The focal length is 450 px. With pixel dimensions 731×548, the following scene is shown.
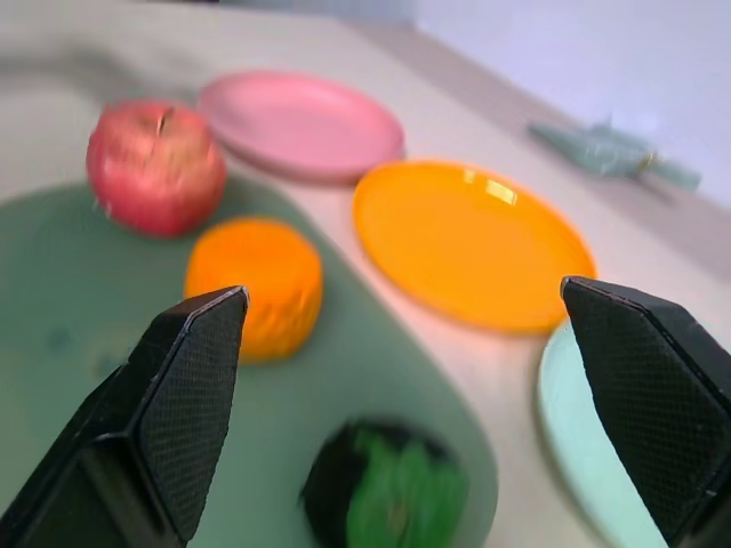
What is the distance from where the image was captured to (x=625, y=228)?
45.4cm

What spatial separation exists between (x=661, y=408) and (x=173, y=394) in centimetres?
7.4

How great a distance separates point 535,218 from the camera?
400 mm

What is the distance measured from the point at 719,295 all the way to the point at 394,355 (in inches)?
13.15

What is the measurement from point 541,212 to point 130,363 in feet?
1.293

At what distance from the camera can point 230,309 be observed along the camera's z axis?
0.300 ft

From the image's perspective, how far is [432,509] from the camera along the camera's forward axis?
165 mm

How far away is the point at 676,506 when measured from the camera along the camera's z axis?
0.216ft

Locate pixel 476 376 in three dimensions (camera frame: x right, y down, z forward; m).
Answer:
(0.070, 0.061, 0.268)

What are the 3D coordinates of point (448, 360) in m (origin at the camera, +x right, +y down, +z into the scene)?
(0.054, 0.053, 0.273)

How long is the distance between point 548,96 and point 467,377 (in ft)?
1.797

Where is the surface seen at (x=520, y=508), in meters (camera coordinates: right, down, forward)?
(0.077, 0.113, 0.214)

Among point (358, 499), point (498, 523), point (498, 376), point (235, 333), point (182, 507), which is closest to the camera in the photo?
point (182, 507)

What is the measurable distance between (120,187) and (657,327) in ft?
0.838

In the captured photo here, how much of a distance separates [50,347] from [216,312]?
0.187 meters

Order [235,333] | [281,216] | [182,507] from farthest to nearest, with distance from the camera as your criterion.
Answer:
[281,216] → [235,333] → [182,507]

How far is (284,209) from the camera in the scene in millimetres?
344

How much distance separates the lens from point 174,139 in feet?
0.849

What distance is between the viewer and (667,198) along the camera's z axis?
0.543 metres

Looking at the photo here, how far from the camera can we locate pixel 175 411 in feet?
0.217

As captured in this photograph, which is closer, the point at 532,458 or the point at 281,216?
the point at 532,458

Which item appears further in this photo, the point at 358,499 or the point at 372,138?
the point at 372,138

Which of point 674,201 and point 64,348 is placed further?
point 674,201
